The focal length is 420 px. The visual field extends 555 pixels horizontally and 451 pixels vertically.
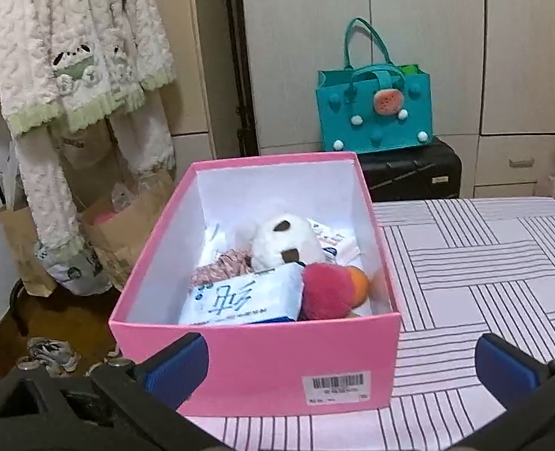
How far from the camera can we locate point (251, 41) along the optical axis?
1.096m

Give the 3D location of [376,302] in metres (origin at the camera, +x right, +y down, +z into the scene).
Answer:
(0.089, 0.069, 0.365)

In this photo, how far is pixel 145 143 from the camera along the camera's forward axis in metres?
1.281

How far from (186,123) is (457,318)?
116.5 centimetres

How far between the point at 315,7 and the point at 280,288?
94.7 cm

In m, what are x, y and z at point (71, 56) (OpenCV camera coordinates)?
(-0.488, -0.387, 0.831)

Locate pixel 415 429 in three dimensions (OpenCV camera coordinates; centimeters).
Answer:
(10.5, 16.2, 28.9)

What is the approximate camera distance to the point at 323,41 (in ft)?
3.589

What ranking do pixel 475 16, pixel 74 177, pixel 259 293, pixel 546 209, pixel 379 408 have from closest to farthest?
pixel 379 408 → pixel 259 293 → pixel 546 209 → pixel 475 16 → pixel 74 177

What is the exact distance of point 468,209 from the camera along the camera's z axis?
0.570 metres

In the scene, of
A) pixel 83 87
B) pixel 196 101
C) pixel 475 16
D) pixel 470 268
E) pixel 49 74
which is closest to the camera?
pixel 470 268

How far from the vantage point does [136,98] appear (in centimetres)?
109.7

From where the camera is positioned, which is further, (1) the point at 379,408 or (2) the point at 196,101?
(2) the point at 196,101

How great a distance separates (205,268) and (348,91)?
2.289 feet

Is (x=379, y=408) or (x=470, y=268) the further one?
(x=470, y=268)

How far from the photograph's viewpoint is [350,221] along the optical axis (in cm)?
54.1

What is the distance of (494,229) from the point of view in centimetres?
51.6

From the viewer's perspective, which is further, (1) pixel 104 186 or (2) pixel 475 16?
(1) pixel 104 186

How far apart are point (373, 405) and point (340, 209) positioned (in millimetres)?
281

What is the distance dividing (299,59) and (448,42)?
0.440 m

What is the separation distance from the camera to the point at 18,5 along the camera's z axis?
2.194 ft

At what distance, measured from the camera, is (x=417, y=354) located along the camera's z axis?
1.177 feet

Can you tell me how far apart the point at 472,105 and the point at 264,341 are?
1.178 metres
